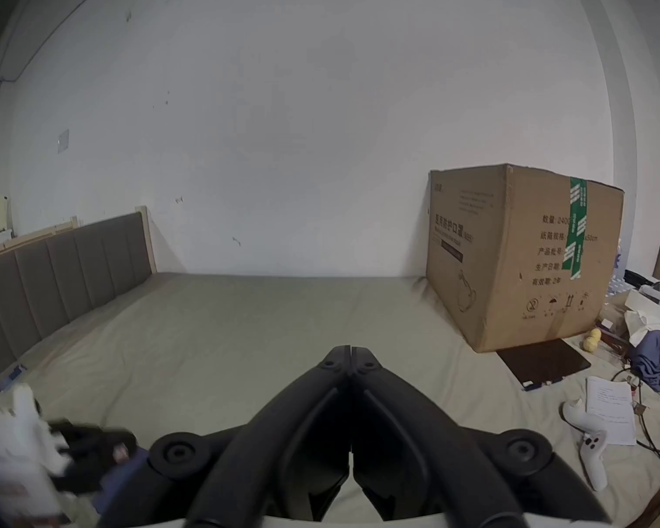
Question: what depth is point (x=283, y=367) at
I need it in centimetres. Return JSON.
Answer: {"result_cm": 58.4}

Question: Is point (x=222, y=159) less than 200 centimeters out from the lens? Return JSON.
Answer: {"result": true}

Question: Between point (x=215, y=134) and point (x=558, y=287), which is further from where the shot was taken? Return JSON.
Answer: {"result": "point (x=215, y=134)"}

